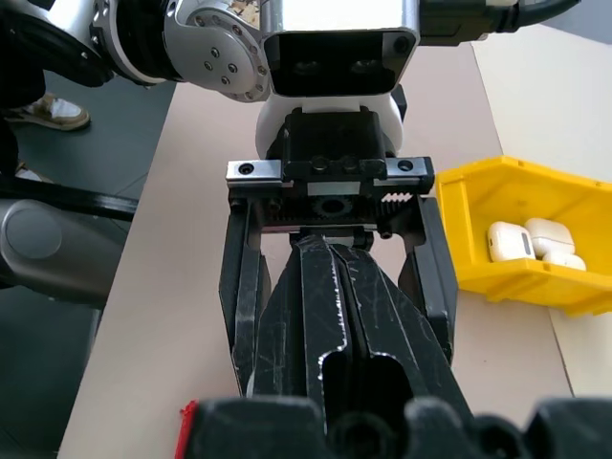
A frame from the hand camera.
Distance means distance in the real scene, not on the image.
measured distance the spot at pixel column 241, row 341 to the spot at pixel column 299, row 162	6.2 centimeters
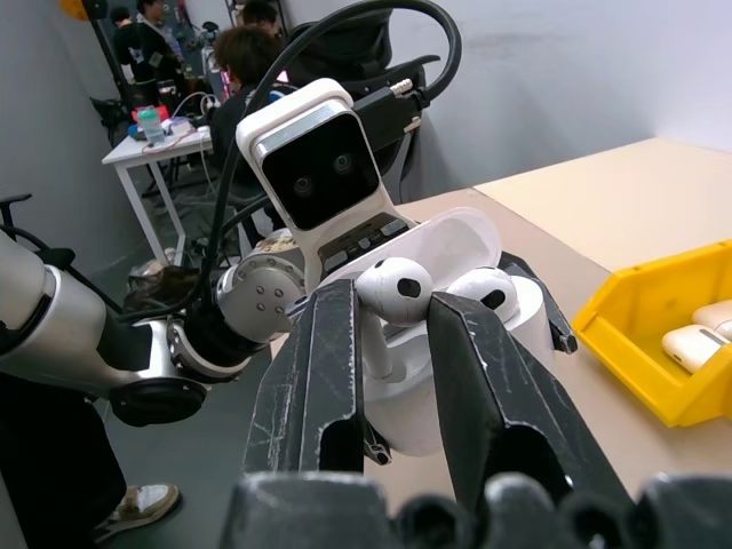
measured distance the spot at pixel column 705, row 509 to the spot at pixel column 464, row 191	75.2 centimeters
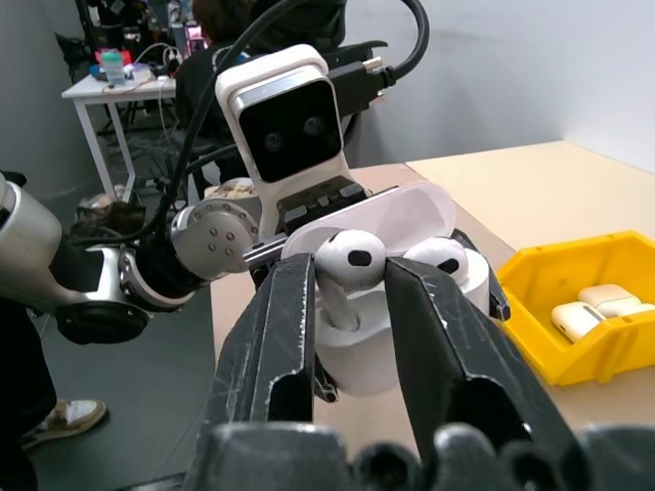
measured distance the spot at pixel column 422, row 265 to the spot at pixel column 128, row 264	27.7 centimeters
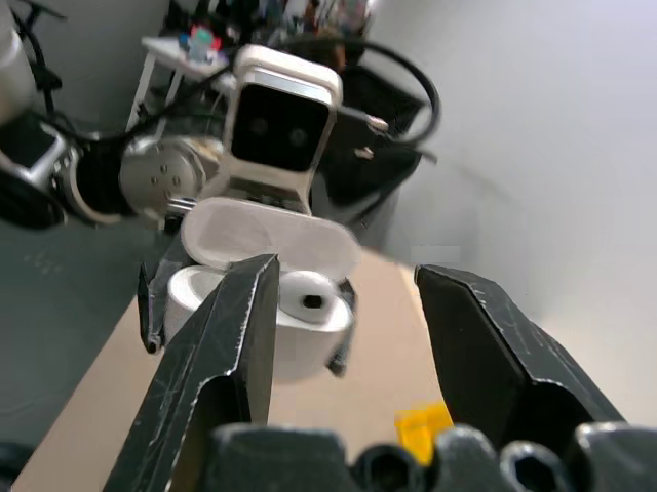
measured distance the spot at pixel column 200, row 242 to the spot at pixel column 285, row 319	3.7 centimeters
